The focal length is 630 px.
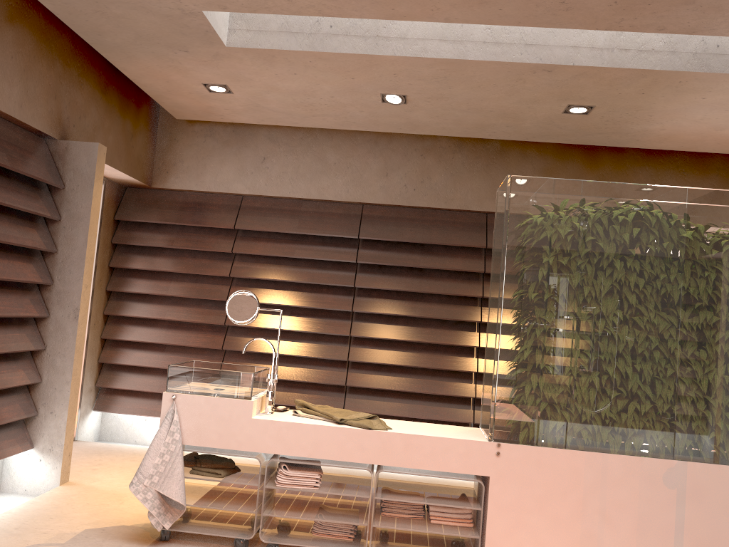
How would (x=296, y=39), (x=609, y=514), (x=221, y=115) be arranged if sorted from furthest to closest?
(x=221, y=115)
(x=296, y=39)
(x=609, y=514)

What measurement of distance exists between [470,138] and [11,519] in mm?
3885

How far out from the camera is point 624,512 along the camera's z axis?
2736 millimetres

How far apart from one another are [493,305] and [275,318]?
232 centimetres

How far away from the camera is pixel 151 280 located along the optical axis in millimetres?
5030

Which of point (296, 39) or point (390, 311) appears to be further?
point (390, 311)

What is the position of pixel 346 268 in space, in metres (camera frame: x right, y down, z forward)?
(-0.14, -0.04, 4.94)

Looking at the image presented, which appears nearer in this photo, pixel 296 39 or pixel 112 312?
pixel 296 39

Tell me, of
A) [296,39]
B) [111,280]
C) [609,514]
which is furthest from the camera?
[111,280]

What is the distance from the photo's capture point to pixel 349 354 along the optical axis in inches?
195

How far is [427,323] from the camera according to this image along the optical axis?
4875mm

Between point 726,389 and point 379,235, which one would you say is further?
point 379,235

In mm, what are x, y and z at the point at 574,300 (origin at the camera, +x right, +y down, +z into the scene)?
(937, 119, 2813)

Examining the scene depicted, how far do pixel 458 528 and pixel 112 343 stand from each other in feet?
10.9

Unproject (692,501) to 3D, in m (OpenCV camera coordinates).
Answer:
(1.41, 0.98, 2.72)

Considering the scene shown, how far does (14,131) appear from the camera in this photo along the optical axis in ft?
11.3

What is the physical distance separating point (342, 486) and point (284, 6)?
224 cm

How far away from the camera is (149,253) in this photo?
16.6 ft

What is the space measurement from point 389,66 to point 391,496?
7.37 ft

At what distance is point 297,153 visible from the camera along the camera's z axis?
16.5ft

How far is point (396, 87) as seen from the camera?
3804 mm

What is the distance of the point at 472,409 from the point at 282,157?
96.8 inches

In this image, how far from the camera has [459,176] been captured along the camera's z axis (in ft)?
16.2
